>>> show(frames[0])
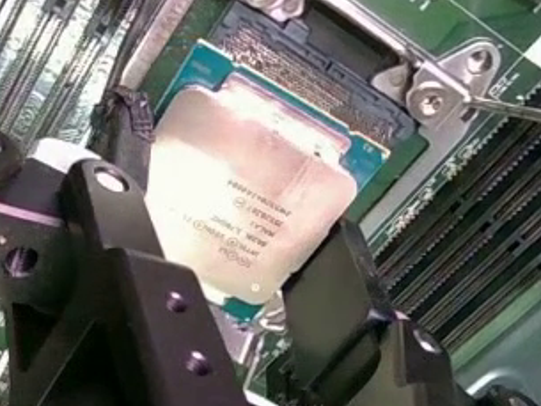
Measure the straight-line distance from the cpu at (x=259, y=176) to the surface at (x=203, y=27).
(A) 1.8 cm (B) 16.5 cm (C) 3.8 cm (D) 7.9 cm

C

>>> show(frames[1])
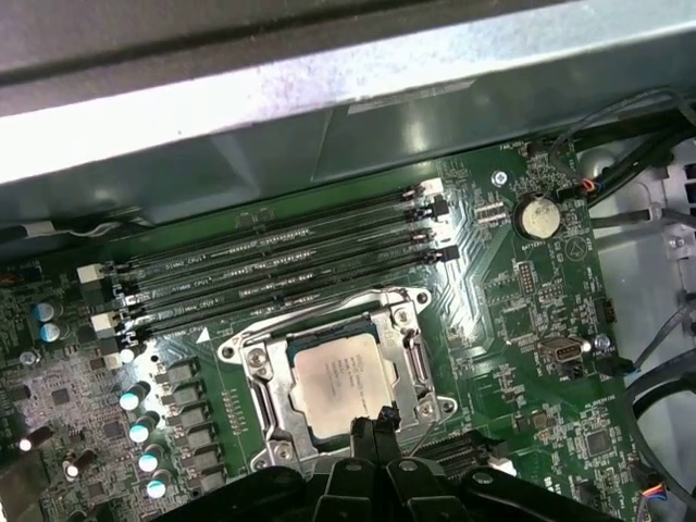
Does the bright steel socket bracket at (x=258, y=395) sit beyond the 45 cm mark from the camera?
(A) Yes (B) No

B

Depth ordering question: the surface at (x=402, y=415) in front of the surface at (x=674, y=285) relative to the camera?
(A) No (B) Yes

B

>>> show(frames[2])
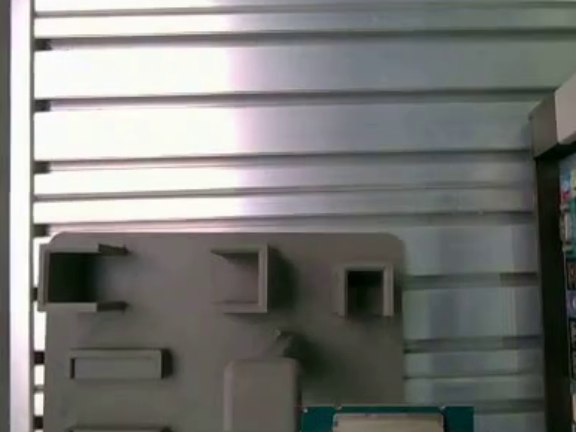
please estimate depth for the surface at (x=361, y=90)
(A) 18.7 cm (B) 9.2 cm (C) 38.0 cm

C

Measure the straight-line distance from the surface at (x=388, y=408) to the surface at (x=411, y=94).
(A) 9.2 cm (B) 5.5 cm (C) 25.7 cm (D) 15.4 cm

C

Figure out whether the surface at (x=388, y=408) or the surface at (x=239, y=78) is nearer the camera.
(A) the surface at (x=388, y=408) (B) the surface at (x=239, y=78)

A

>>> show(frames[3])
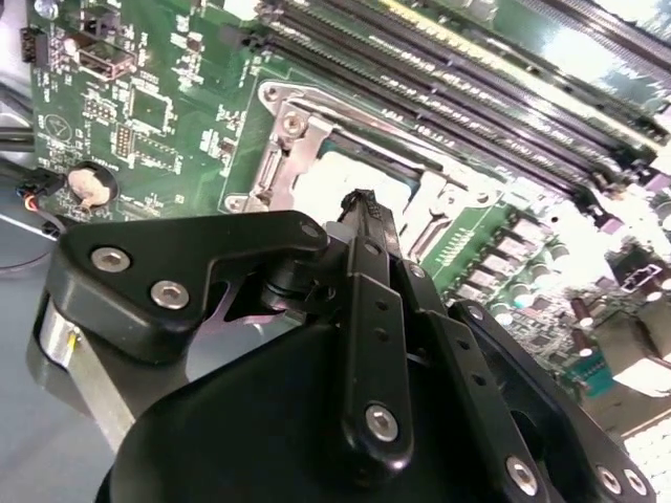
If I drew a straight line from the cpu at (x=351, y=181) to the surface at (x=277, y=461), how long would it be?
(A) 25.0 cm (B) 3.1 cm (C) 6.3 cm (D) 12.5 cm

D

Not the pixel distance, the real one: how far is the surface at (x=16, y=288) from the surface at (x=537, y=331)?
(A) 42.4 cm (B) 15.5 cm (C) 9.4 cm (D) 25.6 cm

D

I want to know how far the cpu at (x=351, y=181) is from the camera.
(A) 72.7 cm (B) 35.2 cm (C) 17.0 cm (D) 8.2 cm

C

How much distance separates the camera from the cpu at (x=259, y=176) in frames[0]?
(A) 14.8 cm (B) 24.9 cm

A

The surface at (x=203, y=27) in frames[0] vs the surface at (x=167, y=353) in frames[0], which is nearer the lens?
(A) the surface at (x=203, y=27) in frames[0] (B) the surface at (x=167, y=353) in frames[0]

B

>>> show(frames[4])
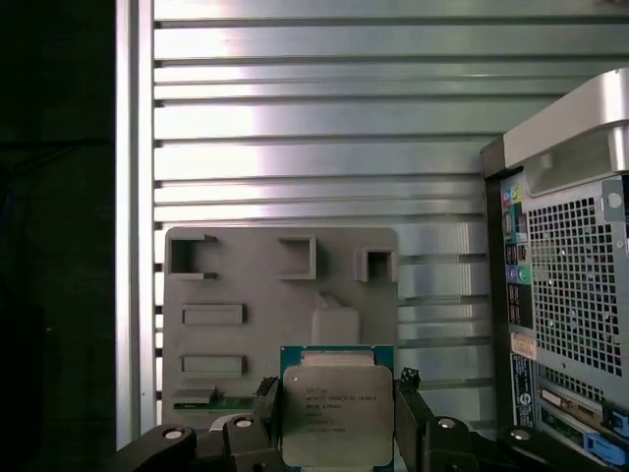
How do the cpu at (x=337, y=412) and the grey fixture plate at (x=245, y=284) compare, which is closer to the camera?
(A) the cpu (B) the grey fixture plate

A

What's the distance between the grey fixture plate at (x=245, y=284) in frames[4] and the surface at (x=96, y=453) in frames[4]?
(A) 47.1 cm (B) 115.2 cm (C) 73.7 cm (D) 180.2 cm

B

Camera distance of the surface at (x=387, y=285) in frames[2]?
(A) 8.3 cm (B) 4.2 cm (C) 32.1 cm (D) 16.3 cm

C

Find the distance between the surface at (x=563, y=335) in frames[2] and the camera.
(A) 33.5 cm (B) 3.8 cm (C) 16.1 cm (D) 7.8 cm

A

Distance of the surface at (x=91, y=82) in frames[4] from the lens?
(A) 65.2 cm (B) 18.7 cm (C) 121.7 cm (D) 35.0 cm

C

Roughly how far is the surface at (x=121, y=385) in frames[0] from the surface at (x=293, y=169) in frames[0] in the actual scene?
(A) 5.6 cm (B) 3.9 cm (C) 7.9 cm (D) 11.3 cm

C

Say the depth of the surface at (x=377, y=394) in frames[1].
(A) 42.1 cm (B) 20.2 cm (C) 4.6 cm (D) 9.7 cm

B

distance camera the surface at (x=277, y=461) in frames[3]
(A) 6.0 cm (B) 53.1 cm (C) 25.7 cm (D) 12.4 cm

A

